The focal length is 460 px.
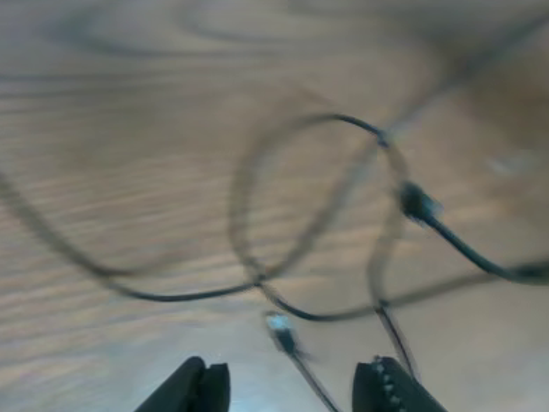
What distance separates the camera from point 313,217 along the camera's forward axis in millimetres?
387

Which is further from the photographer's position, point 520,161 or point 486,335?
point 520,161

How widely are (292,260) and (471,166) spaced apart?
0.211 m

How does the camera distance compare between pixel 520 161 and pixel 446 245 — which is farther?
pixel 520 161

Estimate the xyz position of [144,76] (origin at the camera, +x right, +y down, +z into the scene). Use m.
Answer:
(-0.104, -0.105, 0.374)

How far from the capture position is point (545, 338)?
42.6 centimetres

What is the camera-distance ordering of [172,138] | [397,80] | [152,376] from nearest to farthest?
[152,376] → [172,138] → [397,80]

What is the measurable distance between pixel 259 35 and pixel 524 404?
41.7 centimetres

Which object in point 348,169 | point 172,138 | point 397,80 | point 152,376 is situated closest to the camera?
point 152,376

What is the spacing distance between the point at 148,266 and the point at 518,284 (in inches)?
13.60

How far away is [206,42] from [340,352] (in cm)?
28.5

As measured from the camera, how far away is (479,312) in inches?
16.19

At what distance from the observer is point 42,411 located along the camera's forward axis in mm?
304

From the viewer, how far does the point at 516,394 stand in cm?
40.4

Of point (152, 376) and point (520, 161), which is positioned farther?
point (520, 161)

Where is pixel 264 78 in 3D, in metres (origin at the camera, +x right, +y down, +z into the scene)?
(-0.008, -0.111, 0.402)

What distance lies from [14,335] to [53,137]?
144 mm

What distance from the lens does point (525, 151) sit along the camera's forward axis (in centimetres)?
46.7

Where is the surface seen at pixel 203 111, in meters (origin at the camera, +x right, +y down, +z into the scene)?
(-0.058, -0.078, 0.381)

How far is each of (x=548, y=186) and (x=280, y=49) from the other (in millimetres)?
312

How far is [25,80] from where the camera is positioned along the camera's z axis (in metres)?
0.348

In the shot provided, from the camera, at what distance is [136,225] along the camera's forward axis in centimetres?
34.7

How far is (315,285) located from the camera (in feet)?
1.227
